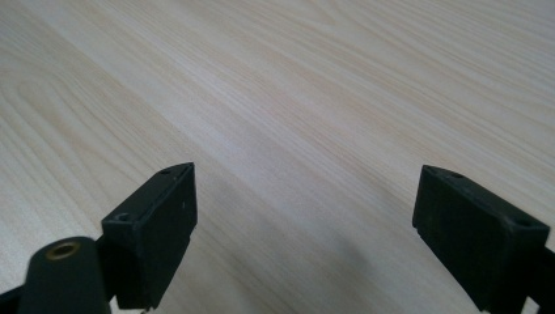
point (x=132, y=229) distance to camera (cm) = 6.0
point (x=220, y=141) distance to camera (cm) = 14.6
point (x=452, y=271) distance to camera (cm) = 7.7
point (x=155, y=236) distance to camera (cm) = 6.7
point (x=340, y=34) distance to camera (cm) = 19.6
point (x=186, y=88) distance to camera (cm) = 16.1
